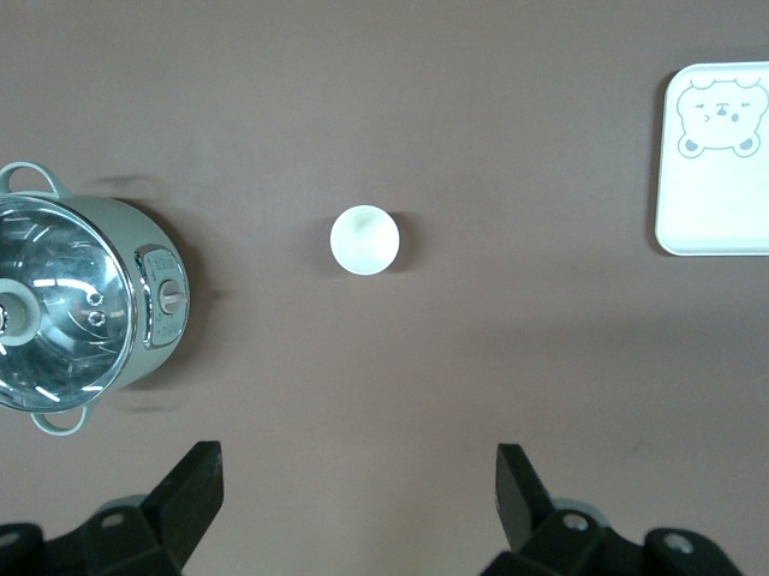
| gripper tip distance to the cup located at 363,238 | 388 mm |
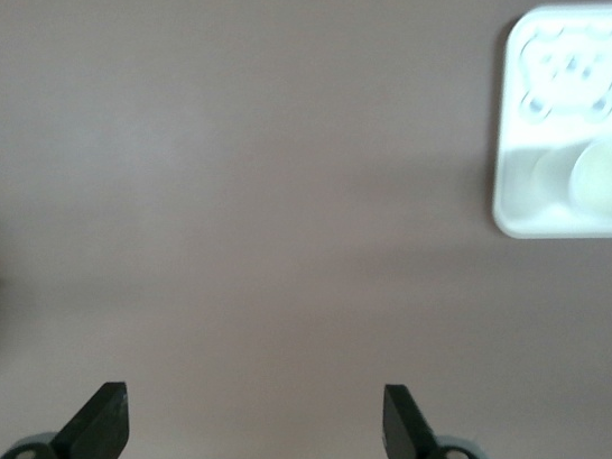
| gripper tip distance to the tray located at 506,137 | 405 mm |
